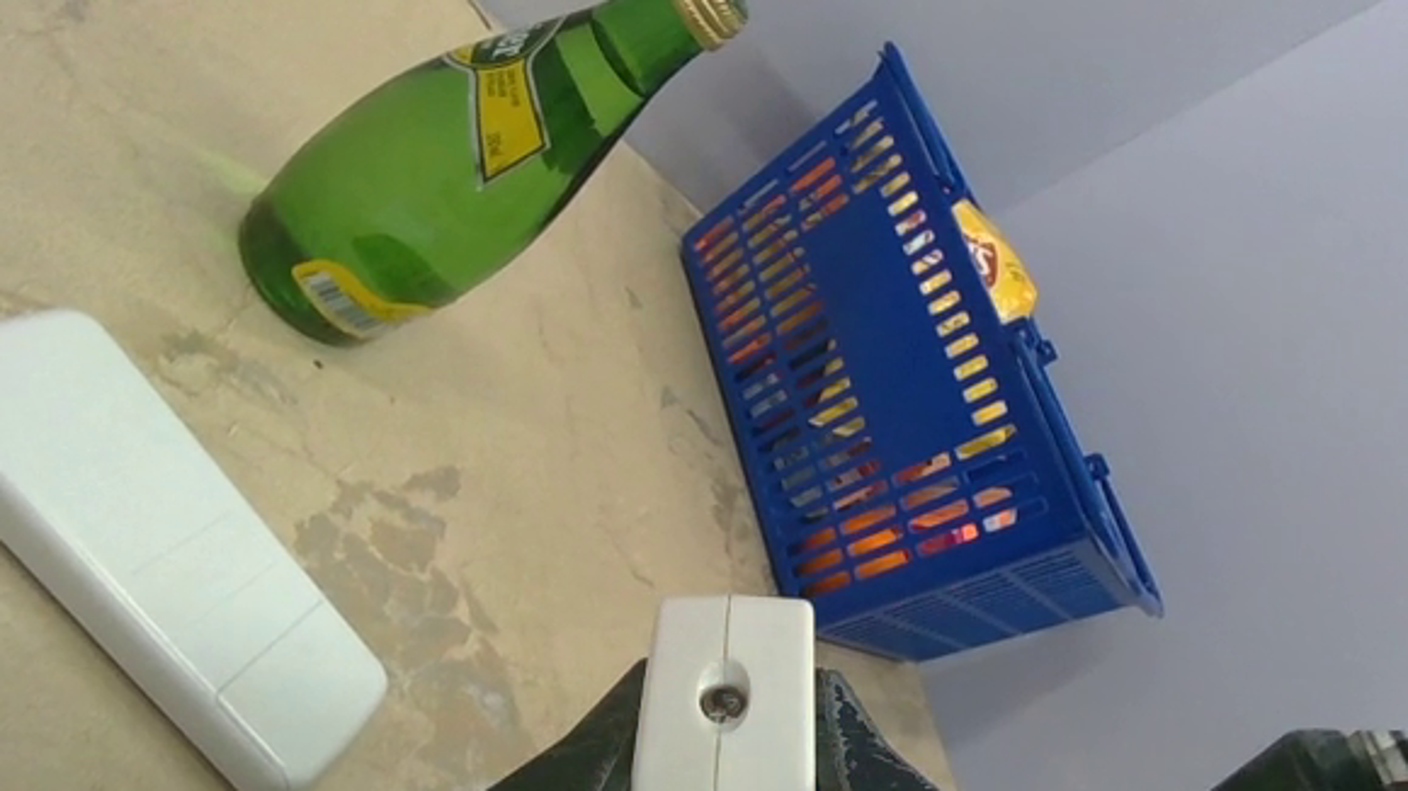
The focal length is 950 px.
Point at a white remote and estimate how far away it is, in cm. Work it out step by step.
Position in the image: (122, 513)
Edge pixels: (78, 617), (233, 488)
Size in the image = √((233 - 78)² + (617 - 488)²) = 202 px
True size ≈ 5.1 cm
Distance = focal length · true size / size in the image = 950 · 5.1 / 202 = 24.0 cm
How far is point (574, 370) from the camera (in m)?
0.499
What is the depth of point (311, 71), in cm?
40.2
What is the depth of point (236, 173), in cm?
33.6
